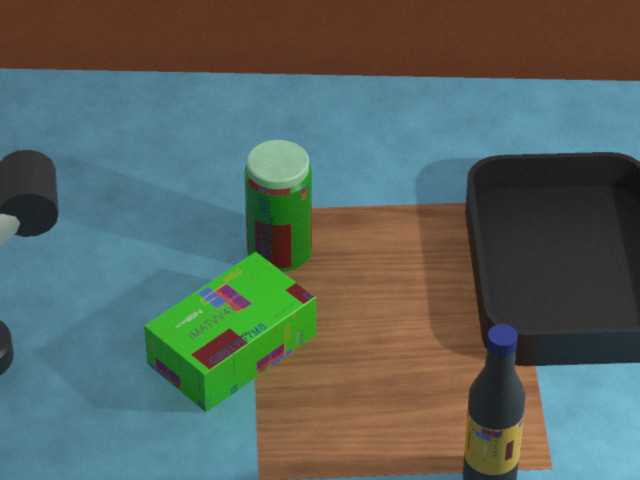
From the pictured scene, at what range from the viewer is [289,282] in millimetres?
2373

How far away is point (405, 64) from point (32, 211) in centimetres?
184.7

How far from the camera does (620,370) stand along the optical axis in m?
2.364

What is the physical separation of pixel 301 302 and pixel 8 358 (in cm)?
34.5

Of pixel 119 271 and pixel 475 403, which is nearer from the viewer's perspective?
pixel 475 403

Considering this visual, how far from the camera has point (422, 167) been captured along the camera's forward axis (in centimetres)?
261.1

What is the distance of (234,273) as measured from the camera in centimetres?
238.3

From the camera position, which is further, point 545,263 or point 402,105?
point 402,105

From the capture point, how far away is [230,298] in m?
2.355

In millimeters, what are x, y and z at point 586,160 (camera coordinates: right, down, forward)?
(333, -99, 2550)

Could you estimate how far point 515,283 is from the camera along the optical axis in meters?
2.459

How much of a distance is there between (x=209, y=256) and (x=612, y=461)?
1.845ft

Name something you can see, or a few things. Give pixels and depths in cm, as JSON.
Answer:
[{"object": "jar", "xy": [279, 204], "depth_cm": 238.9}]

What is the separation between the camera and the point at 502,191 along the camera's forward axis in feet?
8.446

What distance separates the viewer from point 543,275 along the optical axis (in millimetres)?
2469

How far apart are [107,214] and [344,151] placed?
320 millimetres

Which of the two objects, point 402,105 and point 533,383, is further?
point 402,105

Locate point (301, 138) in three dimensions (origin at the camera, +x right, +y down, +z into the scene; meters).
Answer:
(-0.024, -0.132, 2.651)
